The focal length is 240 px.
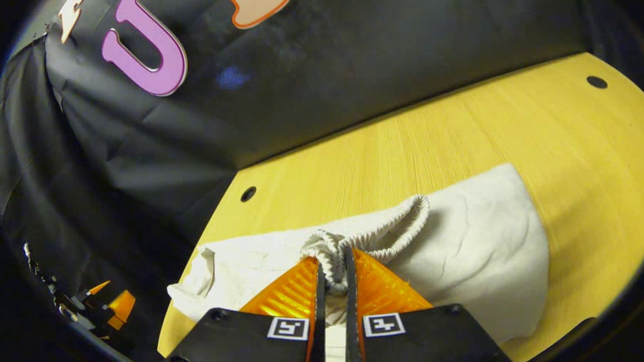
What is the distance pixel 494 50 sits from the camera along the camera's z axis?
286mm

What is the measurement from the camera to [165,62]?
0.355 m

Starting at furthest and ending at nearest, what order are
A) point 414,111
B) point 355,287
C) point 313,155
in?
point 313,155 → point 414,111 → point 355,287

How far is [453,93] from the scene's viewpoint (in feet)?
1.300

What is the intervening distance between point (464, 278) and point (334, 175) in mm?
318

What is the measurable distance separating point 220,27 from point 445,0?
42.9 cm

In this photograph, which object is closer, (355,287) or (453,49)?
(355,287)

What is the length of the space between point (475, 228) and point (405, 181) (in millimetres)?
163

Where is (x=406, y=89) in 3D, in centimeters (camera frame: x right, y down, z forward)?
(17.1, -20.6, 40.6)

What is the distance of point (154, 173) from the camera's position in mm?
628

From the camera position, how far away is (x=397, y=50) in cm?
33.9

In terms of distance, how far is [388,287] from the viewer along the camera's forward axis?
9.5 cm

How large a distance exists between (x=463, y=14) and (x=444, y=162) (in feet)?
1.056

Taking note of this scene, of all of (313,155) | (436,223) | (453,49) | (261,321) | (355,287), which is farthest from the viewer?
(313,155)

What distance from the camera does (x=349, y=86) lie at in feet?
1.370

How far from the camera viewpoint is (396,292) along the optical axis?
90 millimetres

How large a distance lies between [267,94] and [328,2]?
9.77 inches

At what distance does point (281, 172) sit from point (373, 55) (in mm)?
364

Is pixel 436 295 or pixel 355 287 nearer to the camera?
pixel 355 287

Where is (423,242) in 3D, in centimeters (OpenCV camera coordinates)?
(9.4, 6.7, 19.3)

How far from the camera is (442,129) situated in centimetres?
35.0

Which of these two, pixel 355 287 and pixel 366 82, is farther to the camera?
pixel 366 82

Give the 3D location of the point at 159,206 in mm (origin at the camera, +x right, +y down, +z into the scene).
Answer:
(-626, 129, 725)
